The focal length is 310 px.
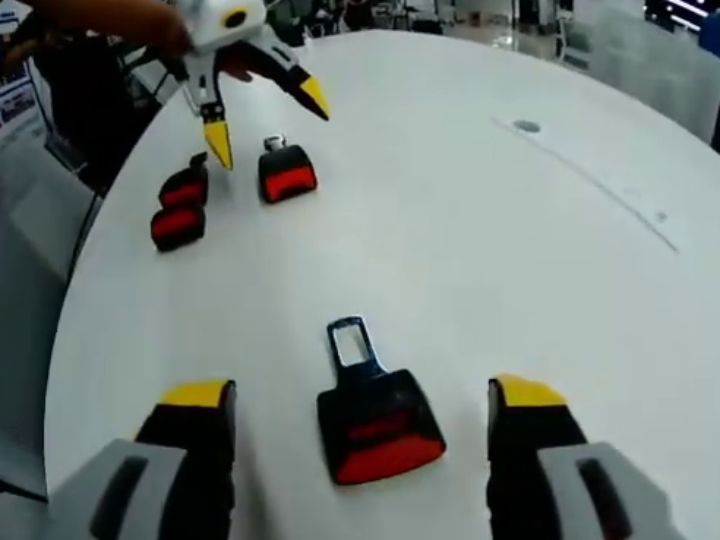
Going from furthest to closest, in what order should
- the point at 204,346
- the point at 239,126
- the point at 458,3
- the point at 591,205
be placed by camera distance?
the point at 458,3
the point at 239,126
the point at 591,205
the point at 204,346

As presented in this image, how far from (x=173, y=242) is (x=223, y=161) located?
3.57 inches

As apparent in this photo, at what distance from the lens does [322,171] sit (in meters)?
0.300

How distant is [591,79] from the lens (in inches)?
21.94

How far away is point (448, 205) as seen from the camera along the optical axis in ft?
0.791

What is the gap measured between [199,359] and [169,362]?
26 millimetres

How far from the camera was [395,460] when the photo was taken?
0.106m

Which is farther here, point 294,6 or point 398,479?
point 294,6

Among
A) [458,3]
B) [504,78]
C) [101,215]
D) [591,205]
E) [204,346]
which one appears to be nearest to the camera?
[204,346]

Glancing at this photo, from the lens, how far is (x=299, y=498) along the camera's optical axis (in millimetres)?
115

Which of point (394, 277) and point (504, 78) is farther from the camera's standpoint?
point (504, 78)

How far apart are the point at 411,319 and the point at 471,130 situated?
0.275 m

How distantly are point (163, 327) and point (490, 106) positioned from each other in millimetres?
494

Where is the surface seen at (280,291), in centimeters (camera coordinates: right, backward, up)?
(-5.3, -20.1, -1.5)

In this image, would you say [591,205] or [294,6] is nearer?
[591,205]

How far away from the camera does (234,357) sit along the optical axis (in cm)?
17.1

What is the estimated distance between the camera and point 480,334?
0.164m

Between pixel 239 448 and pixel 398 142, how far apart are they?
1.058ft

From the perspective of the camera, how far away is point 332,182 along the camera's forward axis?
0.928ft

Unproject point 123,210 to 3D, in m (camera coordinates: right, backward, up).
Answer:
(-0.316, -0.318, 0.074)

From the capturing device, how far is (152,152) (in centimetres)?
44.6

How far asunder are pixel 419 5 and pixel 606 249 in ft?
20.532

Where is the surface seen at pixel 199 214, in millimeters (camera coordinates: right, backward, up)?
(-144, -248, 48)
